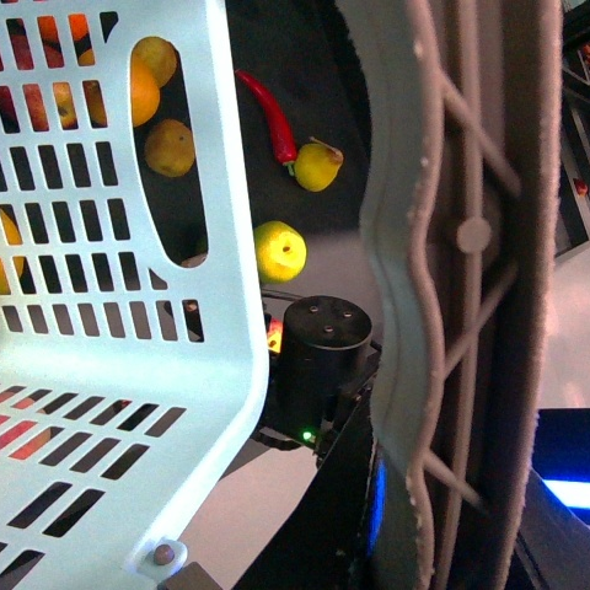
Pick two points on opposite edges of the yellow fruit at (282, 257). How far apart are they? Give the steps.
Real span ~ 7.8 cm
Edges: (278, 221), (285, 282)
Span in pixels = sqrt((285 - 278)**2 + (282 - 221)**2) = 61 px
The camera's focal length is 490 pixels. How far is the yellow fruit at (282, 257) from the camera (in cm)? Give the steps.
Depth = focal length * real span / span in pixels = 490 * 7.8 / 61 = 62.7 cm
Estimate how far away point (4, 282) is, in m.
0.289
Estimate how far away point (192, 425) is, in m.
0.227
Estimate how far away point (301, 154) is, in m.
0.726
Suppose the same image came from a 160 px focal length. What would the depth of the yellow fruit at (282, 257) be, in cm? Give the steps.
Depth = focal length * real span / span in pixels = 160 * 7.8 / 61 = 20.5 cm
